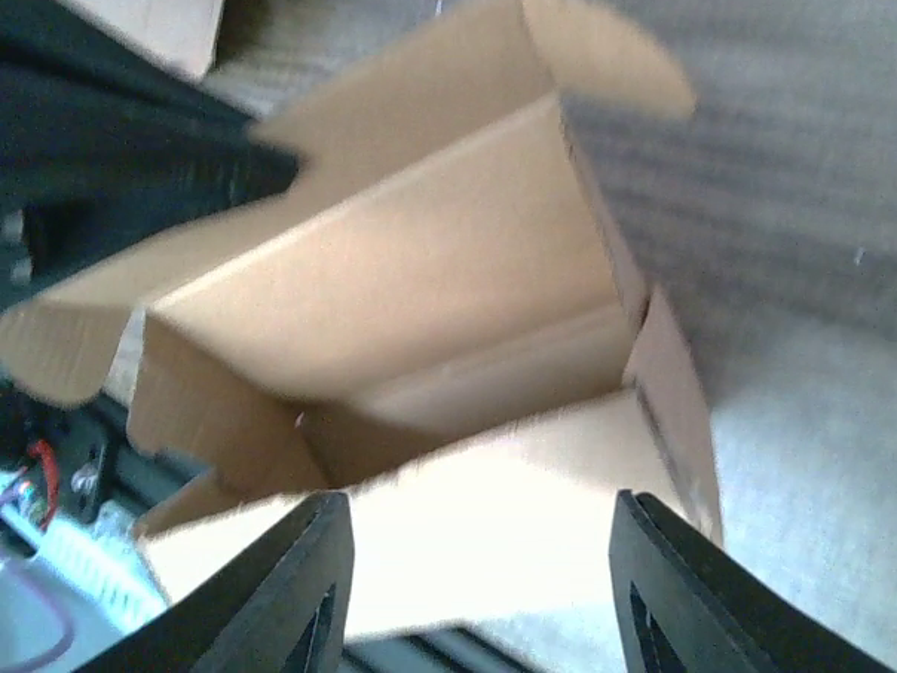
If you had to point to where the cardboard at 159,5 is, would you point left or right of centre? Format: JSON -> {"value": "left"}
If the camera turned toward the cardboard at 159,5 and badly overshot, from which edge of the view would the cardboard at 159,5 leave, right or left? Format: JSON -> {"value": "right"}
